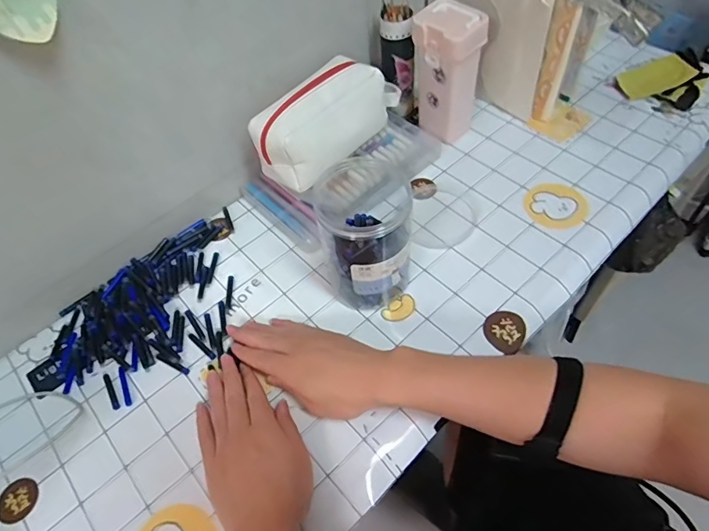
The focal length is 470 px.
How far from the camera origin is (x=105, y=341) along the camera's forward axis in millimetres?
547

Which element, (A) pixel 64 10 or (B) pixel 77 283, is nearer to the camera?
(A) pixel 64 10

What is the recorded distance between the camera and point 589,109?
0.74m

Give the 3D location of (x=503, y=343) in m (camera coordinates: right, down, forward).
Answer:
(0.166, 0.088, 0.520)

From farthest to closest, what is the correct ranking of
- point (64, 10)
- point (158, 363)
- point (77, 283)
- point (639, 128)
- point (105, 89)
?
point (639, 128)
point (77, 283)
point (158, 363)
point (105, 89)
point (64, 10)

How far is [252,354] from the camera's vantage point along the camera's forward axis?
20.03 inches

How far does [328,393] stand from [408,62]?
1.627 feet

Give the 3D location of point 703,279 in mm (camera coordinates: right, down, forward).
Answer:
(1087, 45, 1450)

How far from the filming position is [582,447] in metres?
0.40

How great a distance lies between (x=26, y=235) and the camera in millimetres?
522

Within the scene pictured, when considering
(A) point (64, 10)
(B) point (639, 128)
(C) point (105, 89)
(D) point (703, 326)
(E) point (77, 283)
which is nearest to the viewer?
(A) point (64, 10)

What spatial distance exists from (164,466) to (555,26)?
2.299 ft

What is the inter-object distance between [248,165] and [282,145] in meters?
0.13

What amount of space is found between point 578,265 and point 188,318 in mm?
481

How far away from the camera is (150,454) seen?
0.48 meters

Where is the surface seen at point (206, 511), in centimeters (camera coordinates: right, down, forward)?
(-14.0, 23.4, 44.1)

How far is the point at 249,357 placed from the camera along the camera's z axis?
50.9 cm

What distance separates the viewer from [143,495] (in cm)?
45.4

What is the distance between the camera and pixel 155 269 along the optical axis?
1.984ft

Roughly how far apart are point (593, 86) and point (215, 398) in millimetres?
754

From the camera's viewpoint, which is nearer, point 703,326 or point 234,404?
point 234,404

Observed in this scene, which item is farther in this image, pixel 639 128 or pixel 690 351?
pixel 690 351

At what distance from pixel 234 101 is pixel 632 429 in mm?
550
